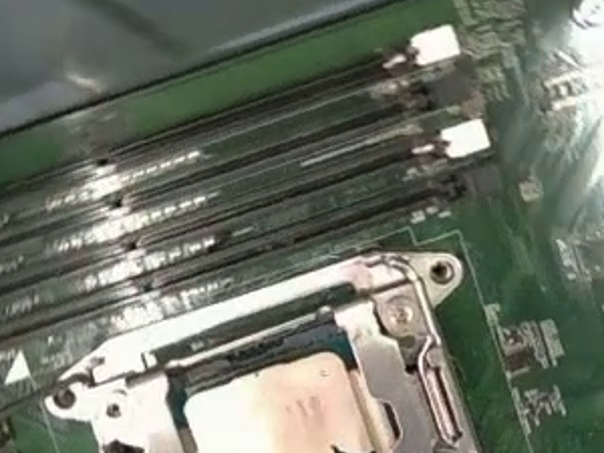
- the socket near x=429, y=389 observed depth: 18.8 centimetres
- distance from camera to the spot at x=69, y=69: 14.8 centimetres
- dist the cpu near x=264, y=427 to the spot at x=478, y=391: 5.2 centimetres
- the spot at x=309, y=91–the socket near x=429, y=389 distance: 7.5 centimetres
